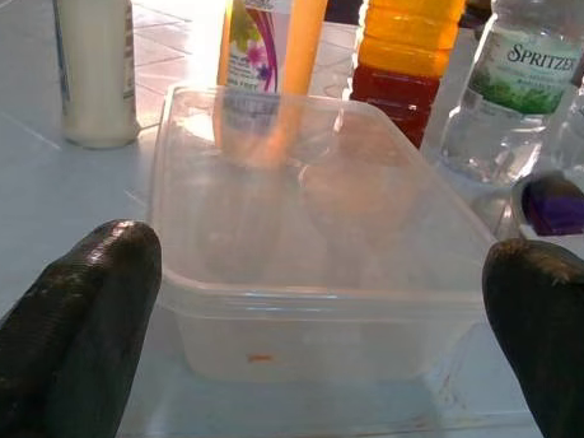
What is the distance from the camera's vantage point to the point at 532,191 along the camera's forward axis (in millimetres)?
280

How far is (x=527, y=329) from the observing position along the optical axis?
3.34 inches

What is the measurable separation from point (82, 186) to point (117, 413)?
0.695 feet

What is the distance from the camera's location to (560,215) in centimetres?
25.7

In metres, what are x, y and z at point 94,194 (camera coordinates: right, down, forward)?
(-0.100, -0.012, 0.262)

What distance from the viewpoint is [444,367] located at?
0.628ft

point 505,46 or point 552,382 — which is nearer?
point 552,382

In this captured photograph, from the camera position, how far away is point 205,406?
159mm

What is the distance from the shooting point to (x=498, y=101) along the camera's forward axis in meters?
0.33

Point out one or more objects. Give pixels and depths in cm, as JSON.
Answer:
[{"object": "container", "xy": [313, 215], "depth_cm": 25.1}]

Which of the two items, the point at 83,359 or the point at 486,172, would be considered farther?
the point at 486,172

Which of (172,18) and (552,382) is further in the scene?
(172,18)

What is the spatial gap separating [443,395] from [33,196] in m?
0.21

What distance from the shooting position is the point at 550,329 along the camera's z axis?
0.08 m

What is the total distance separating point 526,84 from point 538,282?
0.901ft

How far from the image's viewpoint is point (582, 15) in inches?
11.90

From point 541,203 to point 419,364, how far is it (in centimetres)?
13.9

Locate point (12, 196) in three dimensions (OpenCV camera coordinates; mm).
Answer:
(-135, -11, 247)
